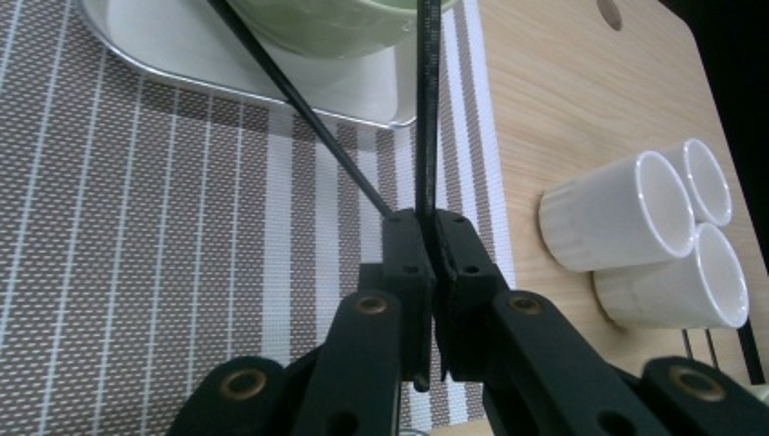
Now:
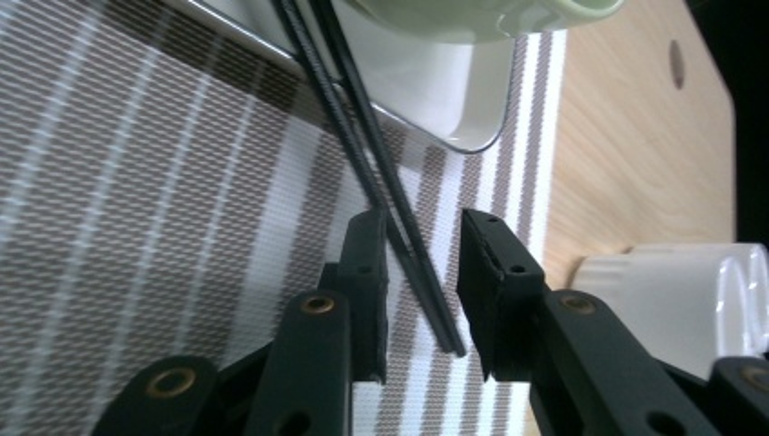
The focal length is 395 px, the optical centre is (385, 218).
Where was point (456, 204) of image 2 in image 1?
[411, 168]
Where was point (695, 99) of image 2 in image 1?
[640, 34]
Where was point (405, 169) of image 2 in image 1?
[362, 152]
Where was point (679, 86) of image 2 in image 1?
[617, 28]
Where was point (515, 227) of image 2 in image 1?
[471, 177]
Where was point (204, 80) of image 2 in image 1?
[207, 126]
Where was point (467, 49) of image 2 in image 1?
[389, 57]
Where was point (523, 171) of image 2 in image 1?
[466, 133]
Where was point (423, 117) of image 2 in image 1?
[367, 112]
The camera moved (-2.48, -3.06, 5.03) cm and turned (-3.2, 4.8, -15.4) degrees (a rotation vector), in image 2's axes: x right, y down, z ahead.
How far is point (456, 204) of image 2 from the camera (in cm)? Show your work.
In image 1: (411, 168)
Lens distortion: small
With the camera's turn undone = (411, 168) rotated by (3.2, -4.8, 15.4) degrees = (394, 150)
Shift in x = 394 − 456 = -62 px
Pixels from centre = 394 − 385 = 9 px
Depth = (focal length × move right − pixels from centre × move ahead) ÷ shift = (395 × (-2.48) − 9 × 5.03) ÷ (-62) = (-979.6 − 45.27) ÷ (-62) = -1024.87 ÷ (-62) = 16.5 cm
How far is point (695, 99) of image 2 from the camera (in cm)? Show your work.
In image 1: (640, 34)
Lens distortion: small
With the camera's turn undone = (640, 34) rotated by (3.2, -4.8, 15.4) degrees = (641, 86)
Shift in x = 641 − 695 = -54 px
Pixels from centre = 641 − 385 = 256 px
Depth = (focal length × move right − pixels from centre × move ahead) ÷ shift = (395 × (-2.48) − 256 × 5.03) ÷ (-54) = (-979.6 − 1287.68) ÷ (-54) = -2267.28 ÷ (-54) = 42.0 cm
